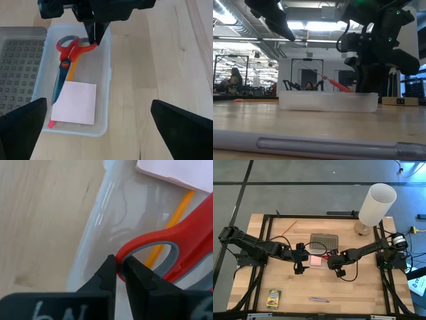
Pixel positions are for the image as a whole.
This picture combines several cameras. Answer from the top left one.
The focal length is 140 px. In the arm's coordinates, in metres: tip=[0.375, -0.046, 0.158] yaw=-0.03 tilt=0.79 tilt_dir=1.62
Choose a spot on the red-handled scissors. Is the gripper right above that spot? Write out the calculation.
Red-handled scissors: at (69, 55)
Spot straight below the gripper: (100, 129)
Error right in the image ~ -0.047 m
Error up in the image ~ 0.117 m
Image right, in the arm's axes = (cos(yaw), sin(yaw)) = (cos(-0.03), sin(-0.03)) = (1.000, -0.030)
Image up, in the arm's axes = (-sin(yaw), cos(yaw)) = (0.030, 1.000)
Move = error right * image right + error up * image up = -0.047 * (1.000, -0.030) + 0.117 * (0.030, 1.000) = (-0.043, 0.118) m
Goal = tip + move = (0.375, -0.046) + (-0.043, 0.118) = (0.332, 0.072) m
Length of the move = sqrt((-0.043)**2 + 0.118**2) = 0.126 m
Lined up (within 0.02 m)? 0.126 >= 0.02, so no
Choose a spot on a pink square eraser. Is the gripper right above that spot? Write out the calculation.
Pink square eraser: at (75, 103)
Spot straight below the gripper: (100, 129)
Error right in the image ~ -0.043 m
Error up in the image ~ 0.048 m
Image right, in the arm's axes = (cos(yaw), sin(yaw)) = (cos(-0.03), sin(-0.03)) = (1.000, -0.030)
Image up, in the arm's axes = (-sin(yaw), cos(yaw)) = (0.030, 1.000)
Move = error right * image right + error up * image up = -0.043 * (1.000, -0.030) + 0.048 * (0.030, 1.000) = (-0.042, 0.049) m
Goal = tip + move = (0.375, -0.046) + (-0.042, 0.049) = (0.333, 0.003) m
Length of the move = sqrt((-0.042)**2 + 0.049**2) = 0.065 m
Lined up (within 0.02 m)? 0.065 >= 0.02, so no
